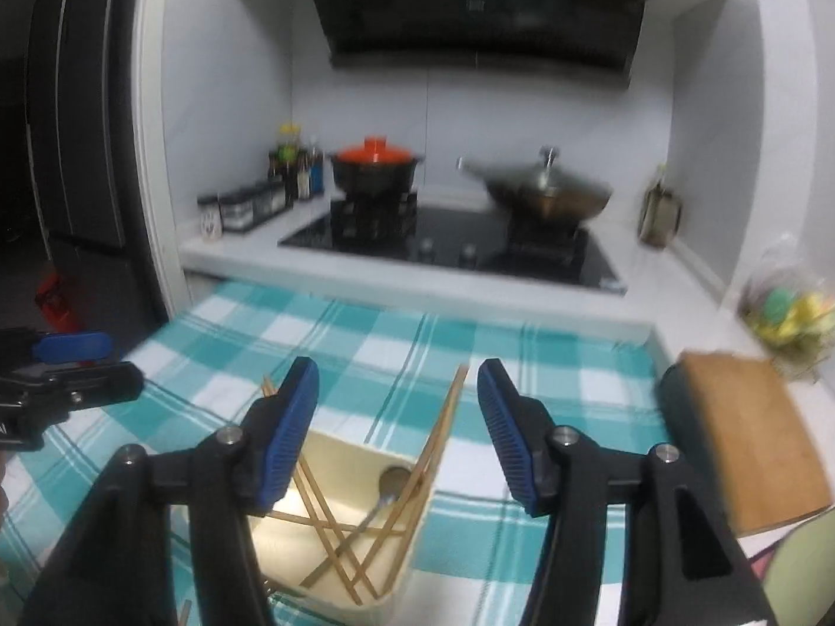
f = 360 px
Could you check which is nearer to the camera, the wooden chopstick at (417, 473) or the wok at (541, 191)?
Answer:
the wooden chopstick
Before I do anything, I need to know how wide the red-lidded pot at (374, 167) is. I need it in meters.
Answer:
about 0.199 m
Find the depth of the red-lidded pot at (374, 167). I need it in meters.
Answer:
about 0.805 m
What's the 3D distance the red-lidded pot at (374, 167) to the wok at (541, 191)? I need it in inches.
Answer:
about 14.7 in
